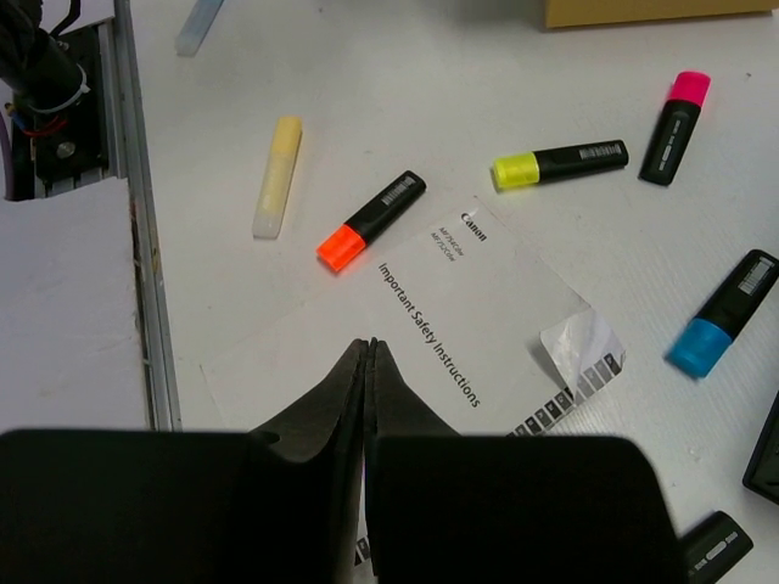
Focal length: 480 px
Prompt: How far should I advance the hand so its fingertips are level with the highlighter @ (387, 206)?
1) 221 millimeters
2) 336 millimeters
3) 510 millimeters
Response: 1

